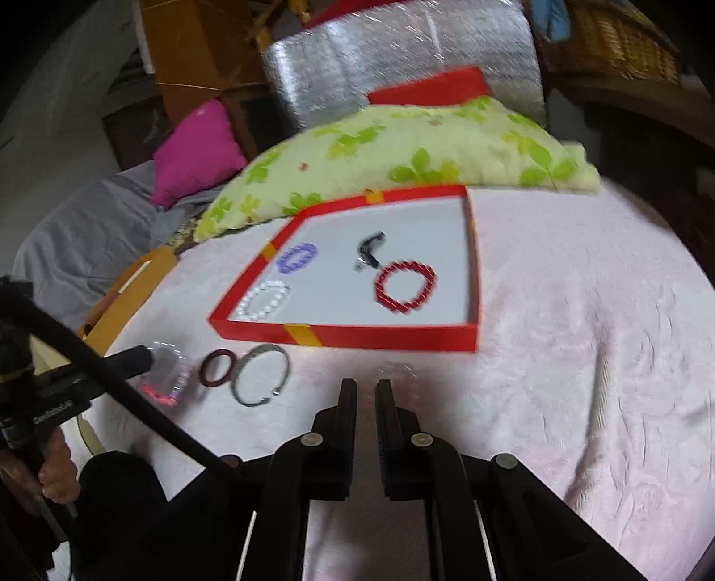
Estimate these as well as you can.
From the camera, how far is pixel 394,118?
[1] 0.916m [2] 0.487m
[2]
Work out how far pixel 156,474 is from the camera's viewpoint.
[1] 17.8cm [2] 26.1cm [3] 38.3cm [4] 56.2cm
[1]
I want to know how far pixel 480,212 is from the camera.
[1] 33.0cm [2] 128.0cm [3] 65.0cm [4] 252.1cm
[1]
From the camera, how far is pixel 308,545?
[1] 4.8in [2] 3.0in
[1]
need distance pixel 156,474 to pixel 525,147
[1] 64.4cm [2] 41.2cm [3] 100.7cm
[1]
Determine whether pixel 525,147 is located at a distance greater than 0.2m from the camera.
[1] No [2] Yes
[2]
